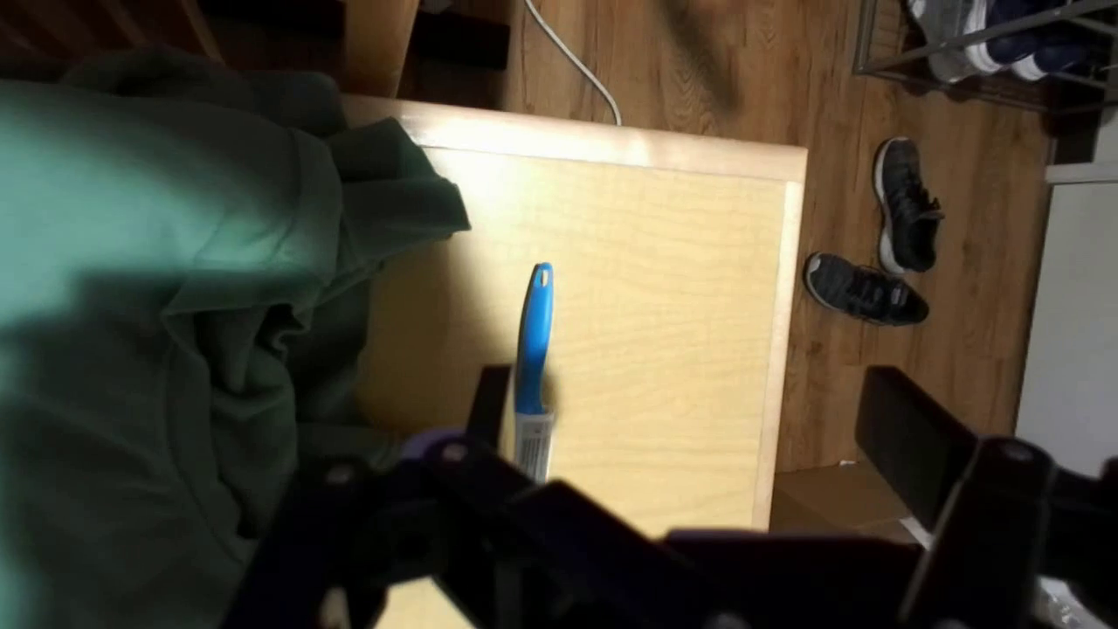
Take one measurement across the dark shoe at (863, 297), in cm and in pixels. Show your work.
Real size ≈ 10.6 cm
Endpoints: (857, 316), (873, 269)
Size in the image = √((873 − 857)² + (316 − 269)²) = 50 px
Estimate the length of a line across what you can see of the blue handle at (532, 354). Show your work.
Real size ≈ 8.8 cm
Endpoints: (529, 413), (539, 264)
Size in the image = √((539 − 529)² + (413 − 264)²) = 149 px
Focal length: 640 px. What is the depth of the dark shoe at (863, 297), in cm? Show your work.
Depth = focal length × real size ÷ size in the image = 640 × 10.6 ÷ 50 = 135.7 cm
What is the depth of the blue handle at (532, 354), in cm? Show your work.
Depth = focal length × real size ÷ size in the image = 640 × 8.8 ÷ 149 = 37.8 cm
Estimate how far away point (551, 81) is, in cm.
113.4
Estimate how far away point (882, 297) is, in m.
1.36
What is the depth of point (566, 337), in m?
0.40
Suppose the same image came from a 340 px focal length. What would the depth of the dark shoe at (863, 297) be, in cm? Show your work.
Depth = focal length × real size ÷ size in the image = 340 × 10.6 ÷ 50 = 72.1 cm
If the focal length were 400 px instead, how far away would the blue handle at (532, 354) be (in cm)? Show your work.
Depth = focal length × real size ÷ size in the image = 400 × 8.8 ÷ 149 = 23.6 cm
